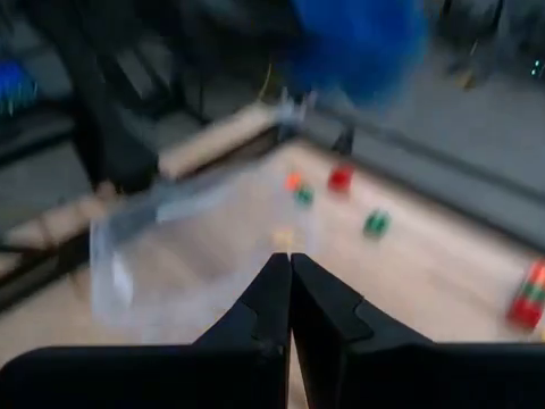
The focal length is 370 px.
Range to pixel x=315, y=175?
29.4 inches.
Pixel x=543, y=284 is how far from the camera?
19.6 inches.
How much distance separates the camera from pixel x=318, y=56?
8.0 inches.
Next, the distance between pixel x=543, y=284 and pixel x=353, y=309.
21.8 inches.
